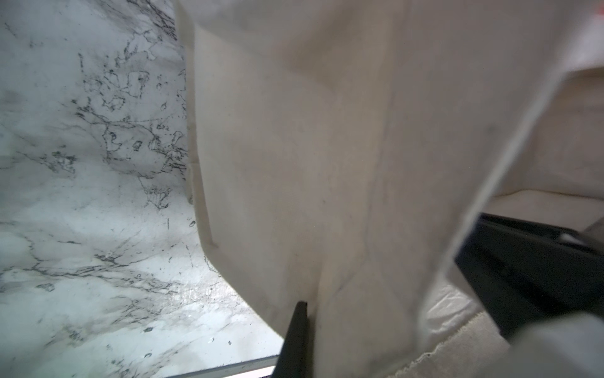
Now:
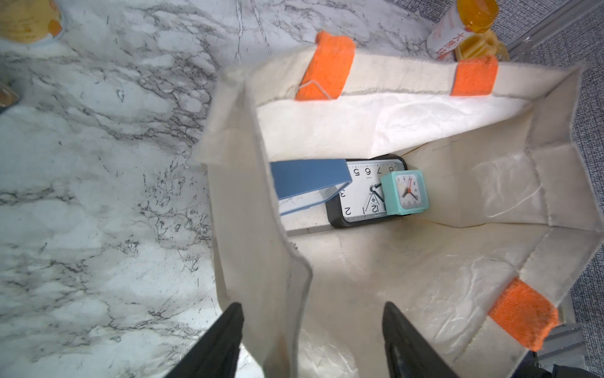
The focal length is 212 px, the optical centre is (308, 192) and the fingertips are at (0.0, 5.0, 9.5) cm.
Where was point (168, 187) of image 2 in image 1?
[122, 83]
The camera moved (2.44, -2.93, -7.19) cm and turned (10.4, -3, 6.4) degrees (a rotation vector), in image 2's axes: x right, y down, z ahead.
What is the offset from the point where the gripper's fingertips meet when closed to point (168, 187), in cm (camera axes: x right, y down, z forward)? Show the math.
In image 1: (122, 83)
Lens distortion: small, but non-square pixels can throw off triangulation
Estimated depth: about 27.3 cm
Right of the camera: about -18.2 cm
Down from the camera: about -0.6 cm
Offset = (right, down, depth) - fingertips = (-18.2, -0.6, 27.3) - (0.0, 5.0, 9.5) = (-18.2, -5.6, 17.8) cm
If I closed now, would that point be between the fingertips? no
